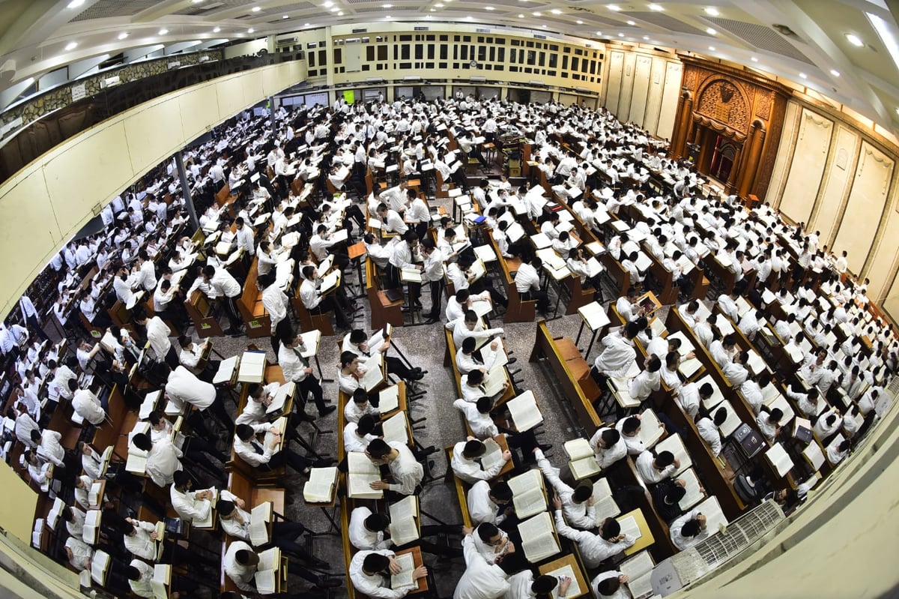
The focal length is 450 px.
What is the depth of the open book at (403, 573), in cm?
435.2
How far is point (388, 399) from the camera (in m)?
5.95
